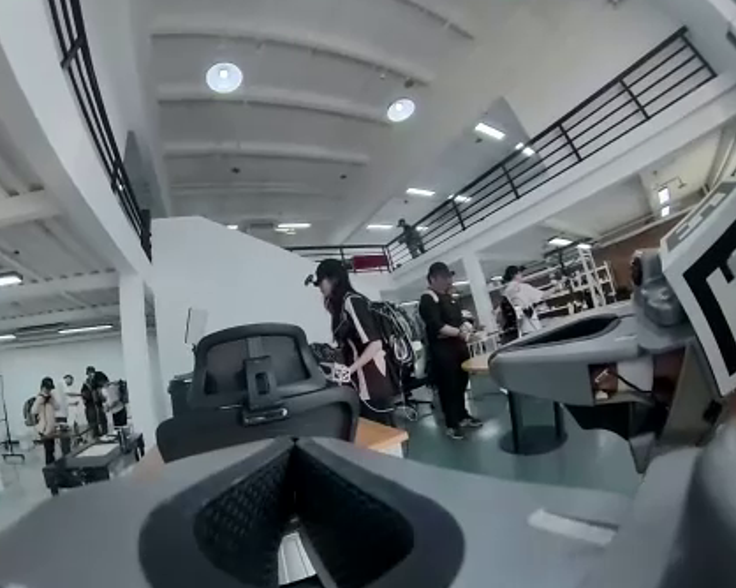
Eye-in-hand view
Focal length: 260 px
### How far back from the lens is the surface at (187,259)? Answer in a sentence.
The depth of the surface at (187,259) is 10.8 feet.

### How far back from the lens is the surface at (314,185)? Answer in a sentence.
The depth of the surface at (314,185) is 25.2 feet.

### How far back from the lens is the chair @ (254,391)? Answer in a sentence.
The depth of the chair @ (254,391) is 1.6 feet.

